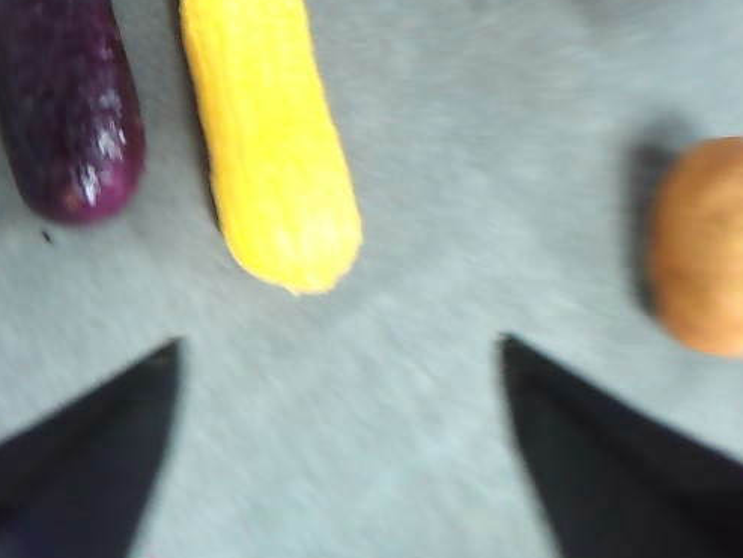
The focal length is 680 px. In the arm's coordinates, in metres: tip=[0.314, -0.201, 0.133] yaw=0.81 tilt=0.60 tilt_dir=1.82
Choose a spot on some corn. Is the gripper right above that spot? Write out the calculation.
Corn: pixel (266, 92)
Going straight down, the gripper lands at: (227, 340)
Offset right in the image ≈ 0.005 m
Offset up in the image ≈ 0.081 m
Image right, in the arm's axes = (cos(yaw), sin(yaw)) = (cos(0.81), sin(0.81)) = (0.689, 0.724)
Image up, in the arm's axes = (-sin(yaw), cos(yaw)) = (-0.724, 0.689)
Move = offset right × image right + offset up × image up = 0.005 × (0.689, 0.724) + 0.081 × (-0.724, 0.689) = (-0.055, 0.059) m
New position = tip + move = (0.314, -0.201) + (-0.055, 0.059) = (0.259, -0.142) m
Length of the move = √((-0.055)² + 0.059²) = 0.081 m
Lined up (within 0.02 m)? 0.081 ≥ 0.02, so no
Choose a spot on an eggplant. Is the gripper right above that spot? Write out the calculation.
Eggplant: pixel (53, 41)
Going straight down, the gripper lands at: (227, 340)
Offset right in the image ≈ -0.059 m
Offset up in the image ≈ 0.088 m
Image right, in the arm's axes = (cos(yaw), sin(yaw)) = (cos(0.81), sin(0.81)) = (0.689, 0.724)
Image up, in the arm's axes = (-sin(yaw), cos(yaw)) = (-0.724, 0.689)
Move = offset right × image right + offset up × image up = -0.059 × (0.689, 0.724) + 0.088 × (-0.724, 0.689) = (-0.104, 0.018) m
New position = tip + move = (0.314, -0.201) + (-0.104, 0.018) = (0.210, -0.183) m
Length of the move = √((-0.104)² + 0.018²) = 0.106 m
Lined up (within 0.02 m)? 0.106 ≥ 0.02, so no
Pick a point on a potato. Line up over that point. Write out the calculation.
Potato: pixel (731, 245)
Going straight down, the gripper lands at: (227, 340)
Offset right in the image ≈ 0.191 m
Offset up in the image ≈ 0.036 m
Image right, in the arm's axes = (cos(yaw), sin(yaw)) = (cos(0.81), sin(0.81)) = (0.689, 0.724)
Image up, in the arm's axes = (-sin(yaw), cos(yaw)) = (-0.724, 0.689)
Move = offset right × image right + offset up × image up = 0.191 × (0.689, 0.724) + 0.036 × (-0.724, 0.689) = (0.106, 0.163) m
New position = tip + move = (0.314, -0.201) + (0.106, 0.163) = (0.420, -0.038) m
Length of the move = √(0.106² + 0.163²) = 0.194 m
Lined up already (within 0.02 m)? 0.194 ≥ 0.02, so no
